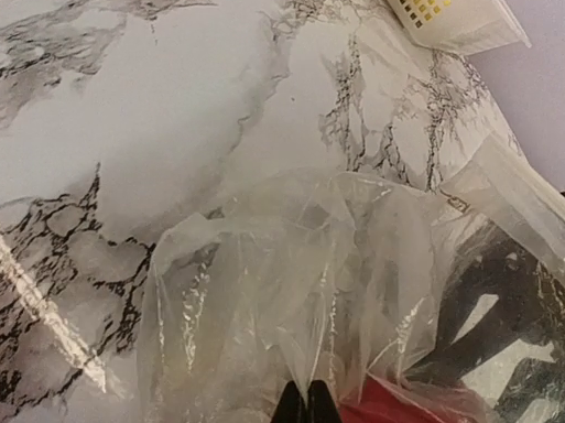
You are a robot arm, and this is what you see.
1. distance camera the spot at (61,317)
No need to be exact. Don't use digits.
four inches
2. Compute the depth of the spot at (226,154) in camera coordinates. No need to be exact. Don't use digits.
six inches
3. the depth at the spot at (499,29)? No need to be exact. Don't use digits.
twelve inches
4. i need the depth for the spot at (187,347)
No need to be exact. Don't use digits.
four inches
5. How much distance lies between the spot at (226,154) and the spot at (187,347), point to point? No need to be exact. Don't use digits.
three inches
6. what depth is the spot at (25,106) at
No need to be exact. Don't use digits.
four inches
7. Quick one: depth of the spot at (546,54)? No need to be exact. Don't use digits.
nineteen inches
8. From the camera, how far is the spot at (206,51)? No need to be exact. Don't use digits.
six inches
